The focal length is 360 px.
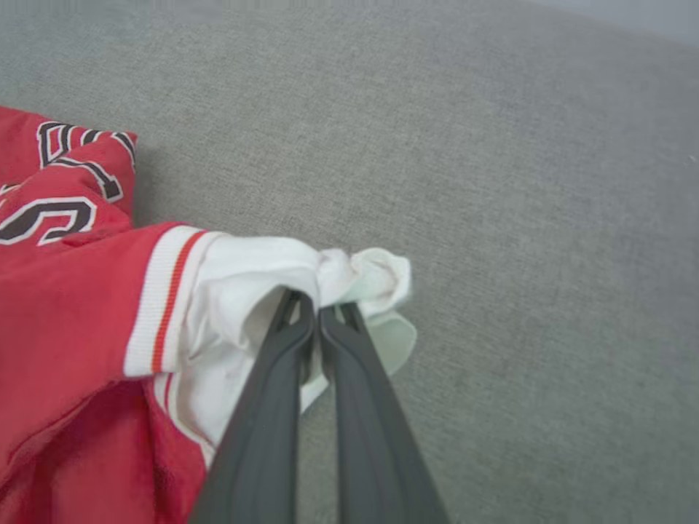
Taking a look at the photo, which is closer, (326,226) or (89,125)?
(326,226)

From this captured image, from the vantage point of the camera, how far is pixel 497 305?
0.576 ft

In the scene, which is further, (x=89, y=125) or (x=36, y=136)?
(x=89, y=125)

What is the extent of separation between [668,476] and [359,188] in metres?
0.19

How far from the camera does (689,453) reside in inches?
6.25

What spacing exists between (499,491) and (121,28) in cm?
37.3

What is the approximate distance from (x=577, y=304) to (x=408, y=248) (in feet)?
0.27

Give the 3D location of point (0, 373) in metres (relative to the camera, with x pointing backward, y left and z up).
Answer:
(-0.115, 0.128, -0.042)

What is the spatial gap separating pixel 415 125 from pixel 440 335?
123 mm

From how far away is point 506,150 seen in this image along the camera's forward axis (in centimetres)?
20.8

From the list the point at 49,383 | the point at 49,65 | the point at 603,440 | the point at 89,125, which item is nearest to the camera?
the point at 49,383

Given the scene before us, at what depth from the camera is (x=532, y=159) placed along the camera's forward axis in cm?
20.7

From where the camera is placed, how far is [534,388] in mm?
164

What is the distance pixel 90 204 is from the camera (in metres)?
0.14

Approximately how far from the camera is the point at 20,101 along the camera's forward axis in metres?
0.22

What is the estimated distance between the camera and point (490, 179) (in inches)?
7.88

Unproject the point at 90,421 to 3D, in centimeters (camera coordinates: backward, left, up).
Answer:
(-12.4, 9.8, -6.1)
